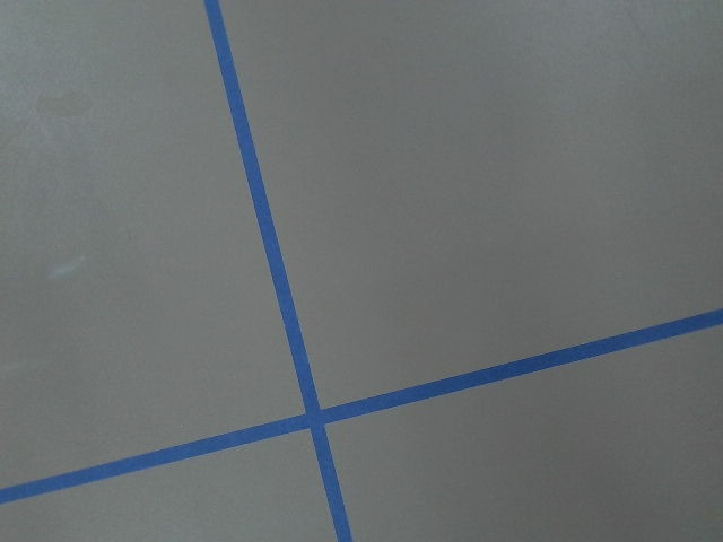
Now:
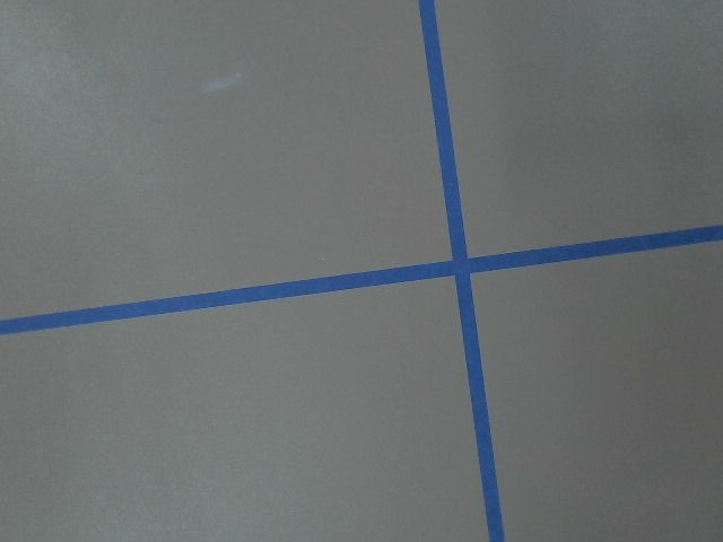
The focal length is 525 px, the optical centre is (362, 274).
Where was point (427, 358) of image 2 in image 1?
[292, 513]
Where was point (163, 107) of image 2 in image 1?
[13, 296]
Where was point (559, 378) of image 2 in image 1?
[423, 519]
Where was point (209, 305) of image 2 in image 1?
[74, 483]
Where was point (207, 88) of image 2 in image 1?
[53, 273]
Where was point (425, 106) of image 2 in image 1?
[262, 268]
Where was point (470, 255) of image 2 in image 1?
[322, 407]
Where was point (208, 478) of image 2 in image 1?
out of view
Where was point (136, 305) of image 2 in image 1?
[4, 491]
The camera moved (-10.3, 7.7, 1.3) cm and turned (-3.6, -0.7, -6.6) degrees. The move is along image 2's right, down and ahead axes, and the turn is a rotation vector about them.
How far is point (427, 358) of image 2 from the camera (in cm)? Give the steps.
Same point in image 1: (292, 513)
Lens distortion: small
Corrected for the turn = (292, 513) rotated by (3.6, 0.7, 6.6) degrees = (276, 465)
Disparity in x = 276 - 427 = -151 px
Pixels from centre = 276 - 362 = -86 px
Depth = (focal length × move right - pixels from centre × move ahead) / disparity = (525 × (-10.3) - (-86) × 1.3) / (-151) = (-5407.5 - (-111.8)) / (-151) = -5295.7 / (-151) = 35.1 cm
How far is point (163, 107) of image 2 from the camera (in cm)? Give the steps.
Same point in image 1: (13, 296)
Lens distortion: small
Corrected for the turn = (13, 296) rotated by (3.6, 0.7, 6.6) degrees = (23, 223)
Disparity in x = 23 - 163 = -140 px
Pixels from centre = 23 - 362 = -339 px
Depth = (focal length × move right - pixels from centre × move ahead) / disparity = (525 × (-10.3) - (-339) × 1.3) / (-140) = (-5407.5 - (-440.7)) / (-140) = -4966.8 / (-140) = 35.5 cm
